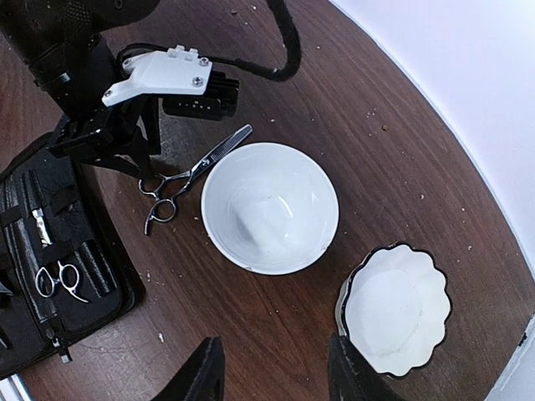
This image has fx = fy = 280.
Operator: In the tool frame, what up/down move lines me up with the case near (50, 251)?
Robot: down: 50 mm
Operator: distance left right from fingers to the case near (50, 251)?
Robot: left: 223 mm
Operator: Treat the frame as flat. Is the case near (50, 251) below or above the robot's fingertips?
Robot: above
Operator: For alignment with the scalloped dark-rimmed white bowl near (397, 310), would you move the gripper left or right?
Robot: right
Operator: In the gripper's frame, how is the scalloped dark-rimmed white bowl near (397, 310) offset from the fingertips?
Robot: right: 139 mm, then down: 140 mm, then forward: 145 mm
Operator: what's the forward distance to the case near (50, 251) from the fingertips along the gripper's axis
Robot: about 118 mm
